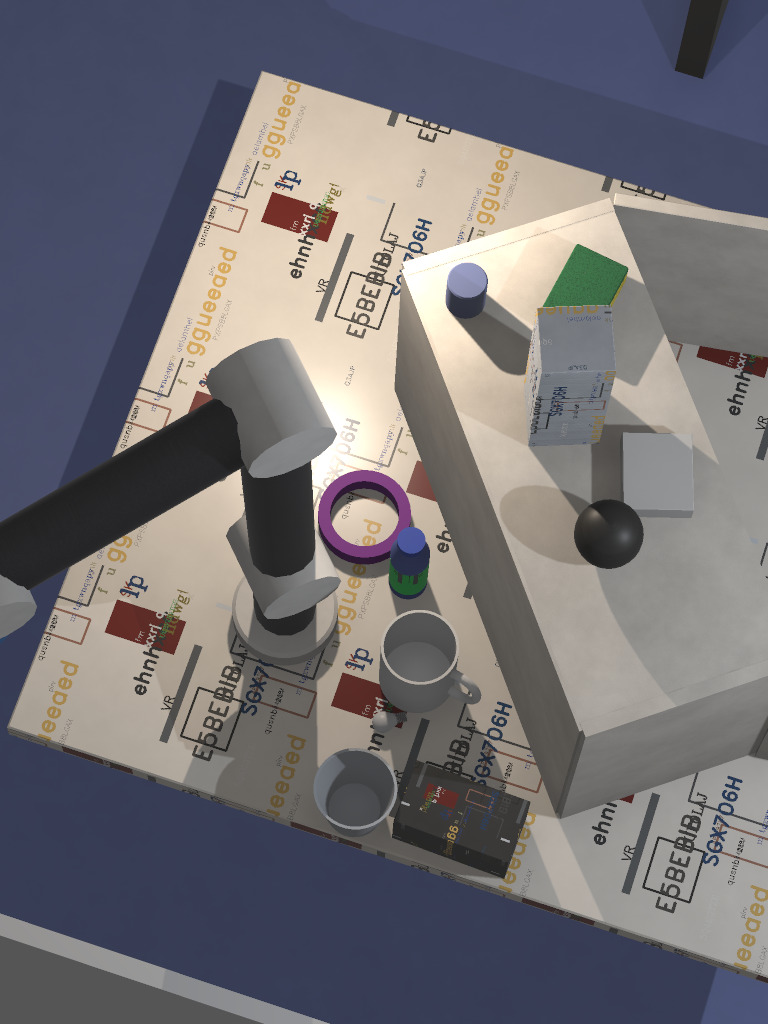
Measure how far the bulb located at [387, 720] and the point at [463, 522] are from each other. about 0.23 metres
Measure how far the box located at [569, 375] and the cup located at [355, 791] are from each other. about 0.61 metres
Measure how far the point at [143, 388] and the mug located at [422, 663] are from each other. about 0.45 metres
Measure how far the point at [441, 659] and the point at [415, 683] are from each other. about 0.12 metres
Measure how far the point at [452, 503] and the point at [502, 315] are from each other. about 0.26 metres
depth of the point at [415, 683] about 3.21 metres
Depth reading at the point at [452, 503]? about 3.29 metres
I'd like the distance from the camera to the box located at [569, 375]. about 2.89 metres
